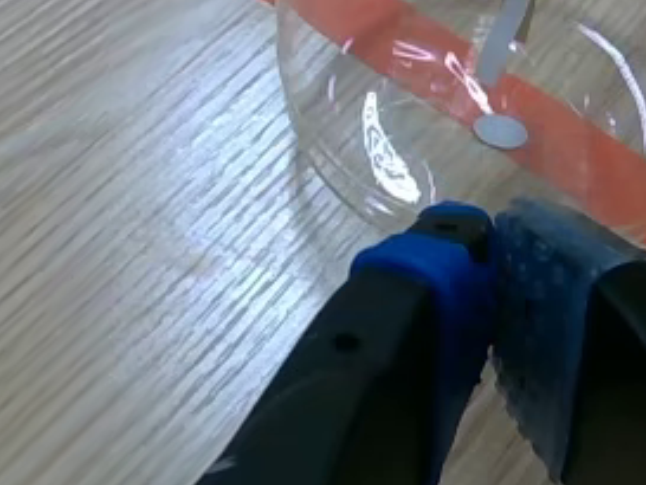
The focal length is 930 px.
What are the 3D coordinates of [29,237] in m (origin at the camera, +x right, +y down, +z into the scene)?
(-0.059, -0.001, 0.196)

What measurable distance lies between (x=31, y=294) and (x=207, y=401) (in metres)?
0.042

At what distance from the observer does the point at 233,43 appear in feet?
0.725

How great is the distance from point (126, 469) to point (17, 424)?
22 mm

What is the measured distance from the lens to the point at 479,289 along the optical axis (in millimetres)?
118

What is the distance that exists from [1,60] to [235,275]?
79 millimetres

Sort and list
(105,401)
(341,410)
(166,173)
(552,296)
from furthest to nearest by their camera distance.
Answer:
(166,173)
(105,401)
(552,296)
(341,410)

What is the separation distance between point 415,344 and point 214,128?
12.1 cm

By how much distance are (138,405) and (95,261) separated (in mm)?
33

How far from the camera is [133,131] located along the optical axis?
20.9 centimetres

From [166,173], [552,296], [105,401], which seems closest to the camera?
[552,296]

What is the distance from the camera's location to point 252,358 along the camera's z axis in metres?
0.182

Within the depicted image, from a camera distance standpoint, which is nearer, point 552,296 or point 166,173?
point 552,296

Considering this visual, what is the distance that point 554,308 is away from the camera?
0.107 meters

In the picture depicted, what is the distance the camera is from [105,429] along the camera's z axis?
0.176 m

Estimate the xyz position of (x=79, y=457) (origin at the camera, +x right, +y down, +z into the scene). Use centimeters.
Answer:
(-4.3, 3.9, 17.4)

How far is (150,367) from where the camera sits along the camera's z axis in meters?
0.182

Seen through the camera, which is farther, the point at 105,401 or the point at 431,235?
the point at 105,401

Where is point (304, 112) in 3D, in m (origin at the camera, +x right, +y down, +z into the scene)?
(-0.004, -0.029, 0.206)

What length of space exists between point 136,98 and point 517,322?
0.407 feet

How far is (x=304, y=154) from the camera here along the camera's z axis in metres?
0.205

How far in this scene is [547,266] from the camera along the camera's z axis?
0.353 ft
